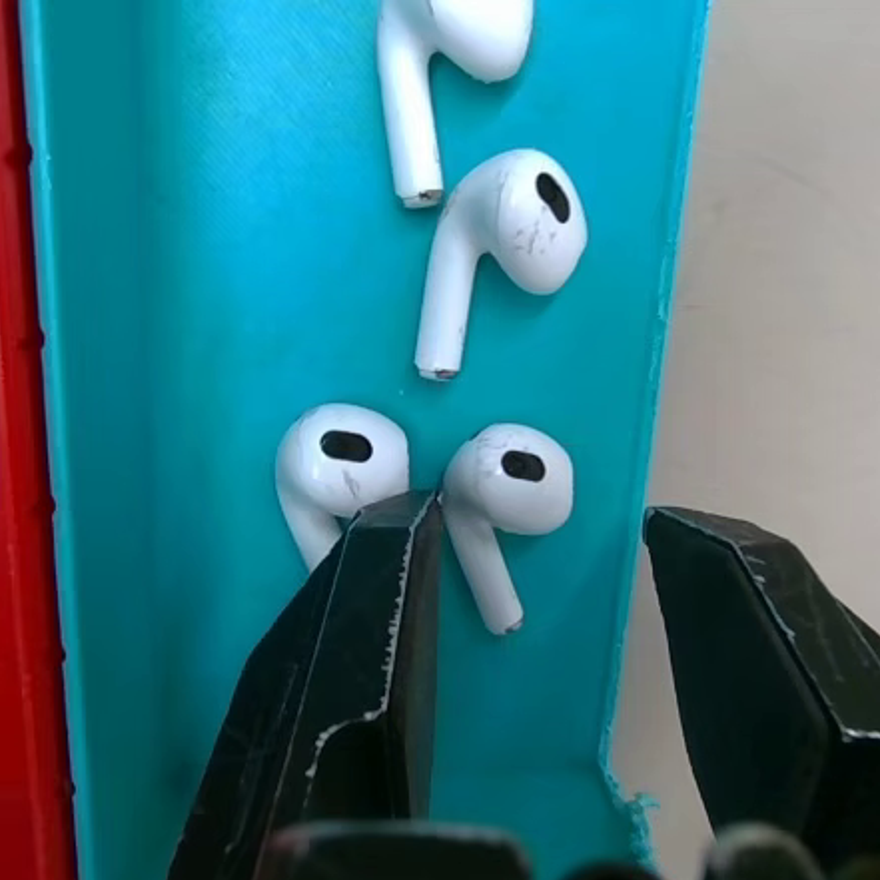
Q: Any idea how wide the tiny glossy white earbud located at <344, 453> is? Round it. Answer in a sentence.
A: The span of the tiny glossy white earbud located at <344, 453> from edge to edge is 2 centimeters.
